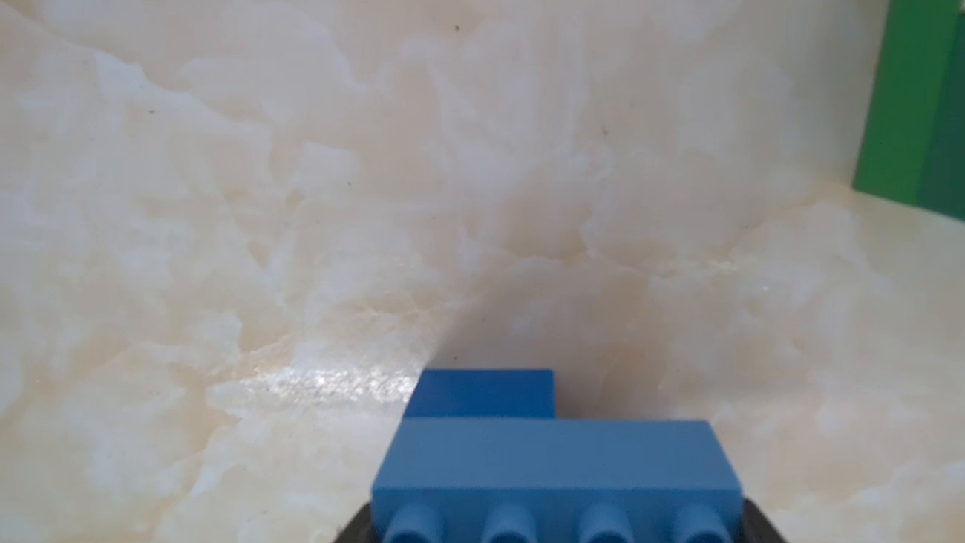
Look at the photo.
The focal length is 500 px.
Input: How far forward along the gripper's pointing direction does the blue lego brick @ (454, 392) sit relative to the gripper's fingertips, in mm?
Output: 22mm
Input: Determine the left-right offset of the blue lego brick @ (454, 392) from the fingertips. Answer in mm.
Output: 23mm left
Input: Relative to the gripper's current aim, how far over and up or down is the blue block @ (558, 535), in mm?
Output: 0mm left and 14mm up
